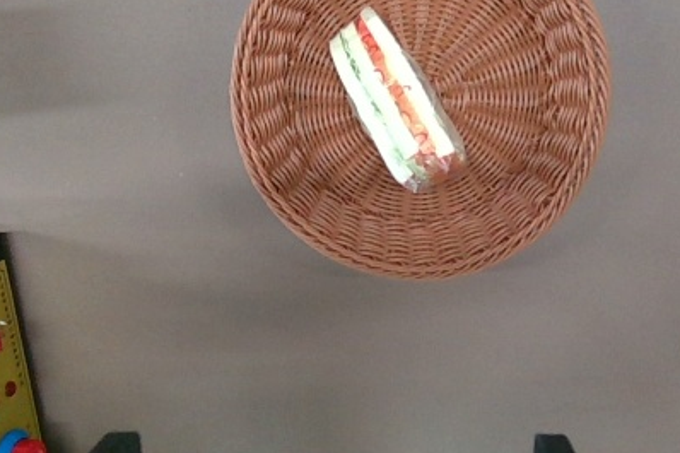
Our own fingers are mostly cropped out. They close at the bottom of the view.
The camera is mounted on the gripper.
My fingers vs the round reddish-brown wicker basket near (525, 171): how far apart, left to right?
A) left: 127 millimetres B) right: 127 millimetres
B

The round reddish-brown wicker basket — how far ahead of the fingertips along the approach axis?
A) 411 millimetres B) 99 millimetres C) 201 millimetres D) 837 millimetres
A

How far do the fingertips need to slide left or right to match up with the sandwich?
Right: 17 millimetres

Looking through the gripper camera, what's the vertical distance between the gripper's aim line and the round reddish-brown wicker basket?
A) down: 35 millimetres B) up: 35 millimetres
B

I'd like to know the vertical offset, gripper frame, from my fingers' line to the sandwich.
A) down: 90 millimetres B) up: 90 millimetres
B

